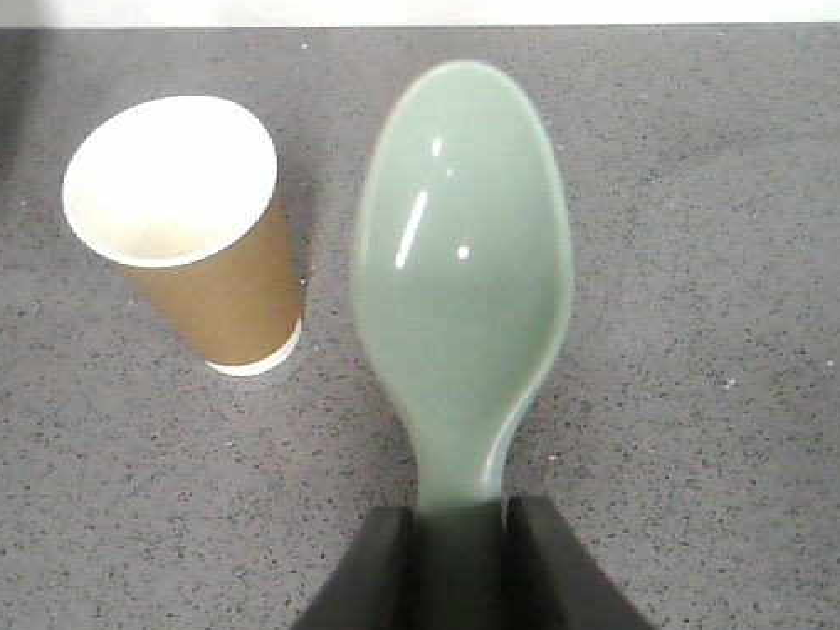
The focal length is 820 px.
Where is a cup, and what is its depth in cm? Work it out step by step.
Position in the image: (168, 187)
Edges: (109, 120), (302, 310)
Span in the image = sqrt((302 - 109)^2 + (310 - 120)^2) = 271 px
True span: about 13.0 cm
Depth = focal length * true span / span in the image = 820 * 13.0 / 271 = 39.3 cm
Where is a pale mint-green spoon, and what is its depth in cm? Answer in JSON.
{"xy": [461, 276], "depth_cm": 15.8}
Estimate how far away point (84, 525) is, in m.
0.411
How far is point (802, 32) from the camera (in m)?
0.562
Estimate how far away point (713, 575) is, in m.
0.388
